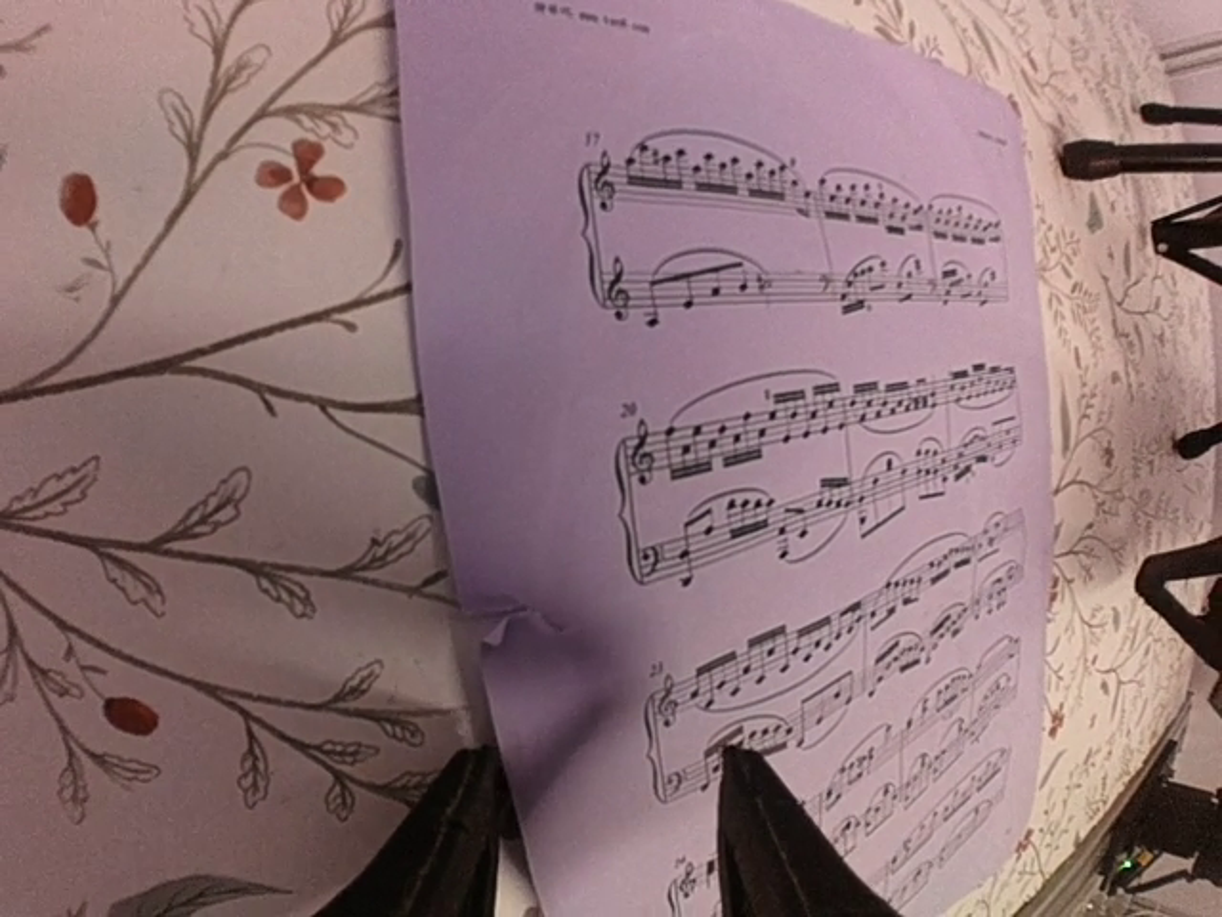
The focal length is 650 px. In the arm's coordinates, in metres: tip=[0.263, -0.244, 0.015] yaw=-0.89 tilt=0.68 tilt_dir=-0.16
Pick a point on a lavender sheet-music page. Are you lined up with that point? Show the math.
Lavender sheet-music page: at (732, 339)
Going straight down, the gripper lands at: (573, 751)
Error right in the image ≈ 0.034 m
Error up in the image ≈ 0.072 m
Image right, in the arm's axes = (cos(yaw), sin(yaw)) = (cos(-0.89), sin(-0.89)) = (0.629, -0.777)
Image up, in the arm's axes = (-sin(yaw), cos(yaw)) = (0.777, 0.629)
Move = error right × image right + error up × image up = 0.034 × (0.629, -0.777) + 0.072 × (0.777, 0.629) = (0.077, 0.019) m
New position = tip + move = (0.263, -0.244) + (0.077, 0.019) = (0.340, -0.225) m
Length of the move = √(0.077² + 0.019²) = 0.079 m
Lined up (within 0.02 m)? 0.079 ≥ 0.02, so no
